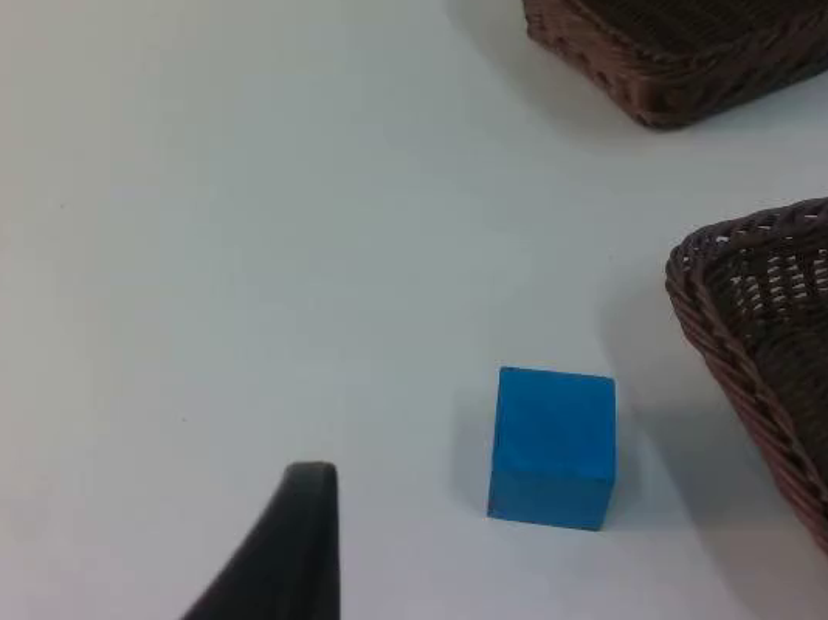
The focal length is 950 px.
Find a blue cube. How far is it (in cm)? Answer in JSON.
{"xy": [555, 417], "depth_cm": 39.6}
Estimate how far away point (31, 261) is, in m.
0.53
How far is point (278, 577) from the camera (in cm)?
8.4
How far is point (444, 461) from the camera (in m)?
0.44
